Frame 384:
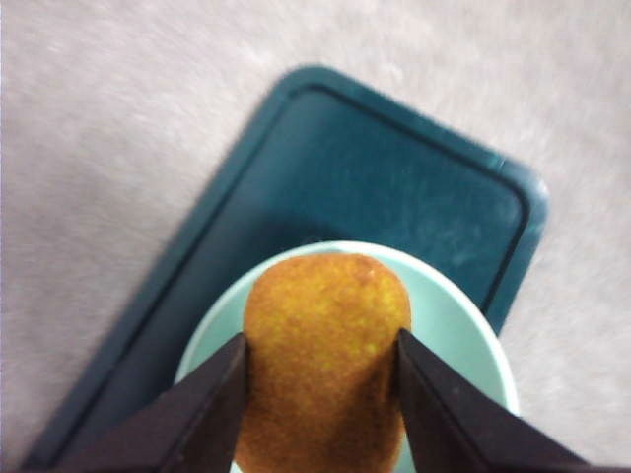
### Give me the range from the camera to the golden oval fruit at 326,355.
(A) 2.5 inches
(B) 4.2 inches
B

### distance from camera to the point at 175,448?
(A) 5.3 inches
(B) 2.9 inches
B

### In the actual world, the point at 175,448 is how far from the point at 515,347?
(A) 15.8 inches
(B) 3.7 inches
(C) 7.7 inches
C

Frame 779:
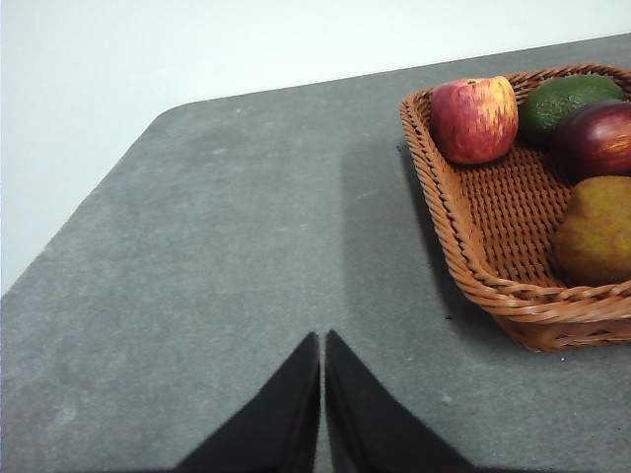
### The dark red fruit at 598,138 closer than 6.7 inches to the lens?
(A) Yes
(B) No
B

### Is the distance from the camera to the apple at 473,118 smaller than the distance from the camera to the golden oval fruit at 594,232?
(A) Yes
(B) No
B

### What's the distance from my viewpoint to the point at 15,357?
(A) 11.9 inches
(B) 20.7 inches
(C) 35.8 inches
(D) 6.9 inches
A

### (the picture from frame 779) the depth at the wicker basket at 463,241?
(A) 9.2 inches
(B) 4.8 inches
A

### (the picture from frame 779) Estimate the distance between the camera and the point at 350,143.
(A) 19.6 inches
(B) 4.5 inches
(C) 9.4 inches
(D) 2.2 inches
A

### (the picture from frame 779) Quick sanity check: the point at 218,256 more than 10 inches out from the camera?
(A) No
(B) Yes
B

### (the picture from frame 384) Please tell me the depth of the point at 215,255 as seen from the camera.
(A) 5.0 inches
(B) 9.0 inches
B

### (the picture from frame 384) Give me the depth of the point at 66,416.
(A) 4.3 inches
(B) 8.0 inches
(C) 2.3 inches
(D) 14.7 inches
B

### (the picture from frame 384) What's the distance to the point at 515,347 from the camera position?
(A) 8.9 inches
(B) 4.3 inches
A

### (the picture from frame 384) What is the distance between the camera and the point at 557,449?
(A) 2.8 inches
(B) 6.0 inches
A

